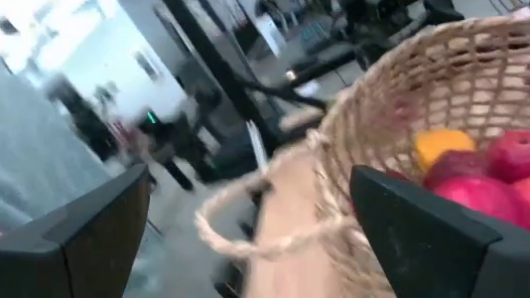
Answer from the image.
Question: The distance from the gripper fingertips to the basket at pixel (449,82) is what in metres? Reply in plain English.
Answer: Around 0.417 metres, I'd say.

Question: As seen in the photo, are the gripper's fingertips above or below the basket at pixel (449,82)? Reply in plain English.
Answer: In the photo, the gripper's fingertips are below the basket at pixel (449,82).

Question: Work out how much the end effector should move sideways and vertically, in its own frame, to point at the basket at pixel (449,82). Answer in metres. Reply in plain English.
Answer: Shift 0.278 metres to the right and 0.042 metres down.

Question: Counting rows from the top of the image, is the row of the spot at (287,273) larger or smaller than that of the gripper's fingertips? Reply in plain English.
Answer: The row number is larger for the spot at (287,273).

